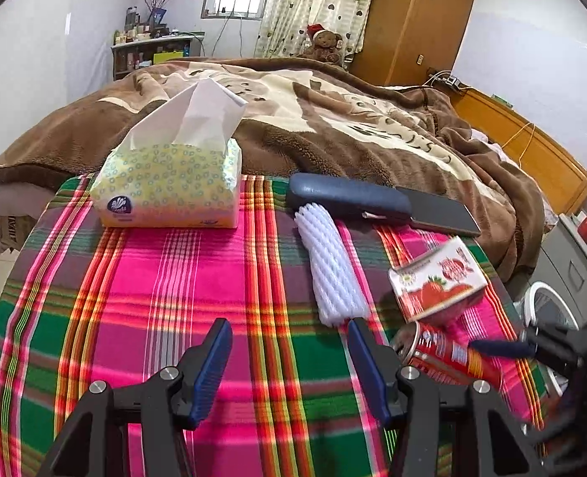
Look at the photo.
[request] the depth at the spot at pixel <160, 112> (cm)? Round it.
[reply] 17
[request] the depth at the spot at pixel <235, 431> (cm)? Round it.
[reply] 12
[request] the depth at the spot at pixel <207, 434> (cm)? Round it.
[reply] 11
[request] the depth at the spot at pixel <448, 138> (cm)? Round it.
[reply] 90
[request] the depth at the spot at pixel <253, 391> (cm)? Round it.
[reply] 14
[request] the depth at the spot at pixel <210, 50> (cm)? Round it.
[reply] 180
